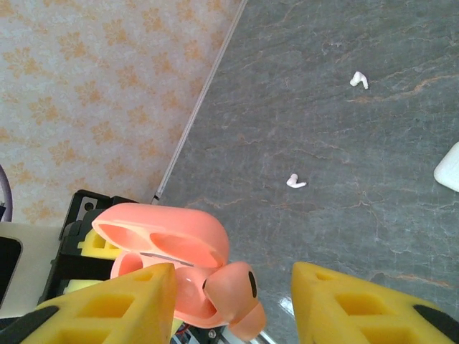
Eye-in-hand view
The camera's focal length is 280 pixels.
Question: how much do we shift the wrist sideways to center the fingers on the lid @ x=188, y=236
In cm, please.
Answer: 1.4 cm to the left.

